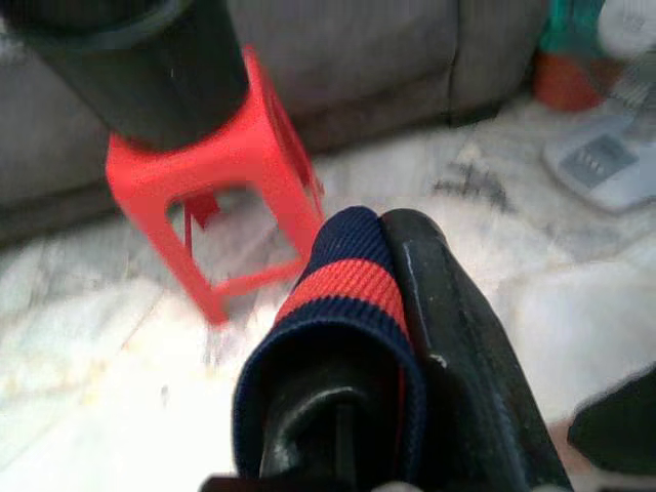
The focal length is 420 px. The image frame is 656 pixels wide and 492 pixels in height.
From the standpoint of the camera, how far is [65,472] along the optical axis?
84.2cm

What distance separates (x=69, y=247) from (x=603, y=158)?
139.2 centimetres

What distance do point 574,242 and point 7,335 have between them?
138.0cm

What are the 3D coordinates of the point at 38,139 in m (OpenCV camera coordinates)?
(-0.613, -0.210, 0.873)

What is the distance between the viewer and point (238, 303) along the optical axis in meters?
0.957

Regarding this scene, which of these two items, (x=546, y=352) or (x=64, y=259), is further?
(x=64, y=259)

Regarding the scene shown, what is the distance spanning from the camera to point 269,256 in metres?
1.021

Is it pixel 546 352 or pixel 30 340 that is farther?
pixel 30 340

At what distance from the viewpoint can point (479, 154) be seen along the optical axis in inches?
41.51

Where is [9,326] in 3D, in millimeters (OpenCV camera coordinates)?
(-830, 225, 1076)

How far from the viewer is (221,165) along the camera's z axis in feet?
2.072

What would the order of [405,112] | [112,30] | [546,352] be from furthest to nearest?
[405,112] → [546,352] → [112,30]

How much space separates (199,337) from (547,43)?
3.350 feet

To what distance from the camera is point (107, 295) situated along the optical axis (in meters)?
1.058

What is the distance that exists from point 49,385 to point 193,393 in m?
0.371

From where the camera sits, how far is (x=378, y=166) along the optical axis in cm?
110.8

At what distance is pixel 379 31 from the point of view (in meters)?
0.820

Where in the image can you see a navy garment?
[343,309]
